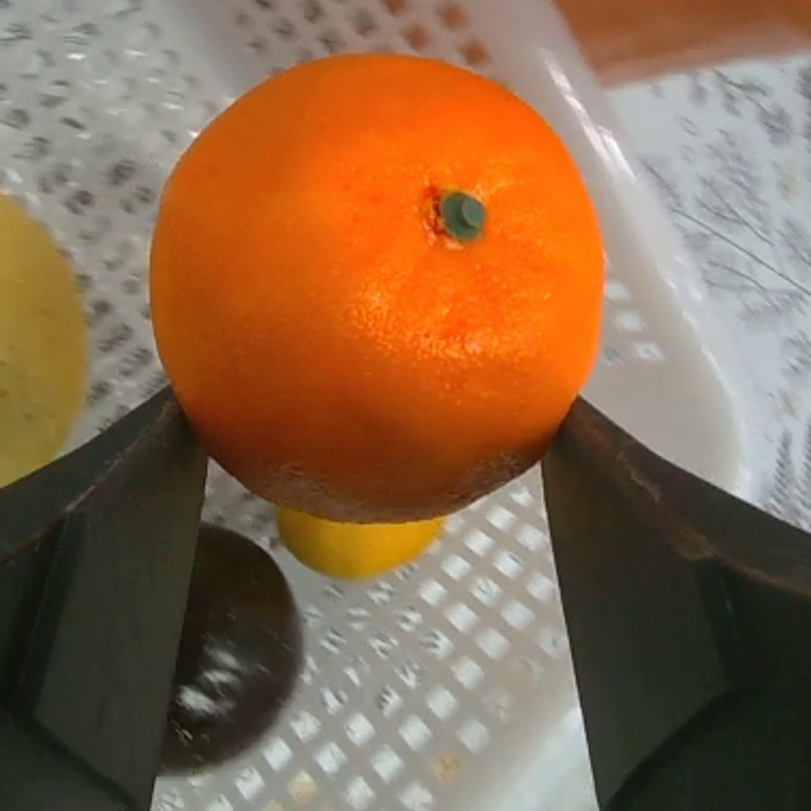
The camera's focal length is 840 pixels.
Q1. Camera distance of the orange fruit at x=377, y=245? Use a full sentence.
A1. The orange fruit at x=377, y=245 is at a depth of 11.1 cm.

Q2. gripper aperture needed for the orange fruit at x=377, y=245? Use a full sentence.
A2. Measured across, the orange fruit at x=377, y=245 comes to 6.7 cm.

